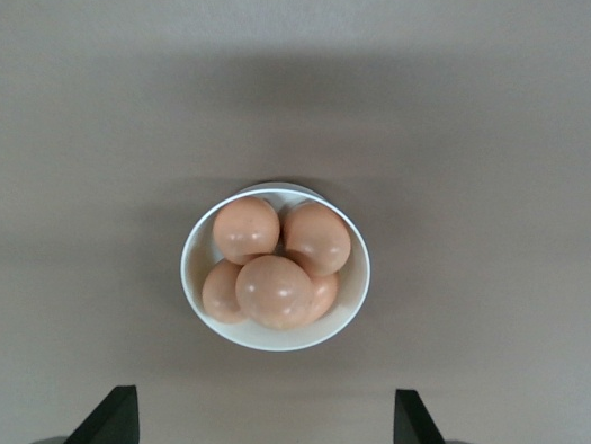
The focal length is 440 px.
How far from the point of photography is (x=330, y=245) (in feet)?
0.84

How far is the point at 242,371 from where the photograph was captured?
14.19 inches

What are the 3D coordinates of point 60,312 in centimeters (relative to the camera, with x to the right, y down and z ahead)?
(-18.2, 7.0, 33.4)

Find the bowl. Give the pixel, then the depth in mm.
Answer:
[274,343], 297 mm

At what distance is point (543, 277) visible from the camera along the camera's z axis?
32.7 centimetres

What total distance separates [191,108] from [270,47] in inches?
2.39

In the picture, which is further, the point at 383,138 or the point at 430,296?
the point at 430,296

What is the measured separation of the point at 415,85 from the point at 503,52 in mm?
54

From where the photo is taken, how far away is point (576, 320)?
343mm

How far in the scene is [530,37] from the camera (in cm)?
26.0

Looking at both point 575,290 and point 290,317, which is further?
point 575,290

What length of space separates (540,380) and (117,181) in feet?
1.24

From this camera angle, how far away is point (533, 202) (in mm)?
302

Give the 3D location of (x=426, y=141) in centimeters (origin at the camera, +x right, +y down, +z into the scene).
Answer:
(8.5, -5.2, 28.4)

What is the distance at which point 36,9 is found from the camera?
25.0 centimetres

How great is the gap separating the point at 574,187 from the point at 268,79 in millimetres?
220

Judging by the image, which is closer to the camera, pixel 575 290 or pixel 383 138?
pixel 383 138

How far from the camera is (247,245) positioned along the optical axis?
256 millimetres
